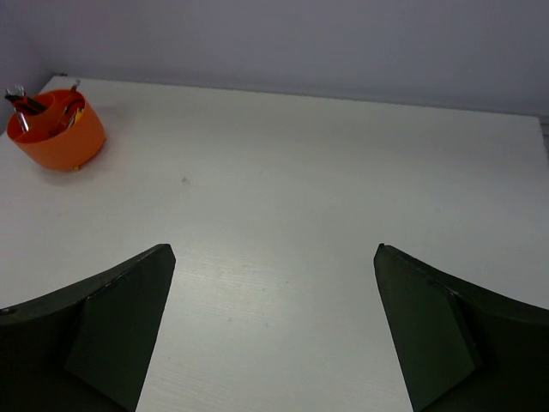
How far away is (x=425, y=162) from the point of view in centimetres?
58.3

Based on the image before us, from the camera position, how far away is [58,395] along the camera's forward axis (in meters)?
0.07

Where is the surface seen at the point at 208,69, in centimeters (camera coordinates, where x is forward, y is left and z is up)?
(74.9, 13.9, 29.9)

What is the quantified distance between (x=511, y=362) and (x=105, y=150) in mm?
747

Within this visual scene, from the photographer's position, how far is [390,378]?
412 mm

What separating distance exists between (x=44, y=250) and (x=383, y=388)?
56.6 centimetres

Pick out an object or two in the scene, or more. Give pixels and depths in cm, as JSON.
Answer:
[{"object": "tub", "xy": [59, 136], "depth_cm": 59.0}]

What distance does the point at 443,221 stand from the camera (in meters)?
0.52

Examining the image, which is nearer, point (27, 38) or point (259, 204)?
point (259, 204)

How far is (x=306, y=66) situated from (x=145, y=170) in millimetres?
379

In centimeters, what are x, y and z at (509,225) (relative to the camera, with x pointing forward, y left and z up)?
(50.4, -35.8, -3.1)

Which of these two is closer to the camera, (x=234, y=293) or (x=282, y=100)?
(x=234, y=293)

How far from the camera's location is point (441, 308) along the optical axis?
3.48 inches

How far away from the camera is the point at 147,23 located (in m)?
0.69

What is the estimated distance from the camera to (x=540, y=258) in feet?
1.55

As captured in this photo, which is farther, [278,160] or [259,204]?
[278,160]

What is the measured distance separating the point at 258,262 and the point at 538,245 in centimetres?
40.7

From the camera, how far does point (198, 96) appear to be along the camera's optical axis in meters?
0.75
